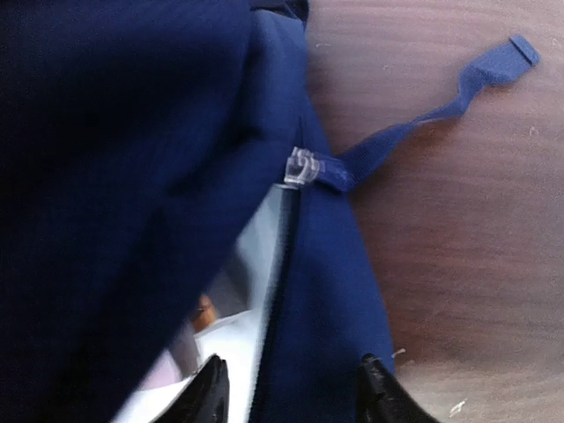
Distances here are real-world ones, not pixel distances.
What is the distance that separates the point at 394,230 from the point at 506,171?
7.5 centimetres

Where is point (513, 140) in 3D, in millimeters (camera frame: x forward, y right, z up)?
(135, 131, 40)

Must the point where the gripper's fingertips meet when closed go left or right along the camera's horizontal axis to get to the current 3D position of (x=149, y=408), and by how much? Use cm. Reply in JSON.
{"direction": "left", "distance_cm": 9.8}

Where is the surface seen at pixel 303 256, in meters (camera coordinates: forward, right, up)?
(0.134, 0.008, -0.021)

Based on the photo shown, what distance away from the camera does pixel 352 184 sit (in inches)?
6.14

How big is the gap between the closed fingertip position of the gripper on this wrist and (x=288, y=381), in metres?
0.026

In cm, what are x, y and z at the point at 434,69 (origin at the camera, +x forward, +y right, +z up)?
(15.7, 9.2, 8.8)

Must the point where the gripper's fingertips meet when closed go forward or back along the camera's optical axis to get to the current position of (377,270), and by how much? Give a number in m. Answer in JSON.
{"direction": "forward", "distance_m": 0.053}

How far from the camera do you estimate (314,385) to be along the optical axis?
10.9 cm

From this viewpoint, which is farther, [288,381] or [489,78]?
[489,78]

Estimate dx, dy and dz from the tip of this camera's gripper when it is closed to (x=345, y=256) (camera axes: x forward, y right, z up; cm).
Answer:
(4.5, 2.6, 3.2)

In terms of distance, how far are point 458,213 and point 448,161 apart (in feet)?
0.095

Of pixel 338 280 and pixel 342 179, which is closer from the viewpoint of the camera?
pixel 338 280

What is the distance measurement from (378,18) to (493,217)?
15.2cm

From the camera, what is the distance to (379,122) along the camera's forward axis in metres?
0.161

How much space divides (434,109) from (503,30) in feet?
0.321

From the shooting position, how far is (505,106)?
0.457 feet

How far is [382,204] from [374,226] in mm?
12

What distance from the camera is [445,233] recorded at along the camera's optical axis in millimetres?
138

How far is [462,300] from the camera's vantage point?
0.129 m

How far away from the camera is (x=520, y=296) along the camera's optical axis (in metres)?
0.119

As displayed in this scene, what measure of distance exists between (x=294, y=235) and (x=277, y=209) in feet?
0.101

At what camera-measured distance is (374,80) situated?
167 mm

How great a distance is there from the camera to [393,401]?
61 mm
